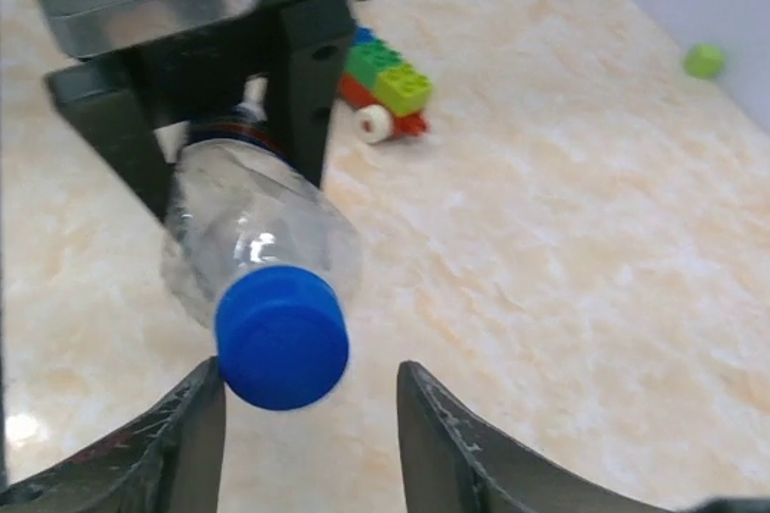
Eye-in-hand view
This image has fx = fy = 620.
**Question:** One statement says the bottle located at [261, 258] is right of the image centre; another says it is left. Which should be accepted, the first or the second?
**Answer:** the second

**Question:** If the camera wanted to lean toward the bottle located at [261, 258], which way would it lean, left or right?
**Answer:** left

